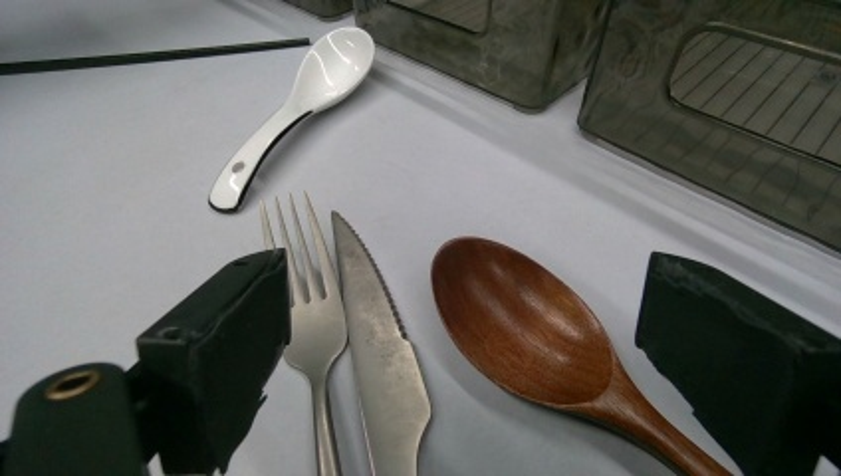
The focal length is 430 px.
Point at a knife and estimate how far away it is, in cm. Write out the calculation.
Position in the image: (387, 369)
Edges: (352, 347), (404, 338)
Apparent size = √((404 - 352)² + (347 - 338)²) = 53 px
Real size ≈ 1.8 cm
Distance from the camera = focal length × real size / apparent size = 430 × 1.8 / 53 = 14.6 cm
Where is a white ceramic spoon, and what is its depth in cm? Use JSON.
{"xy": [334, 70], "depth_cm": 23.7}
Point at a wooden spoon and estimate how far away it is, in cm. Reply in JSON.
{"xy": [524, 328], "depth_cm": 13.3}
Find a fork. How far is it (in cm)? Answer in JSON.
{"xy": [320, 332], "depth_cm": 14.7}
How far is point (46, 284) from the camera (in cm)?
17.0
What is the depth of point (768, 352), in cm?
6.2
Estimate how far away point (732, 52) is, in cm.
24.6
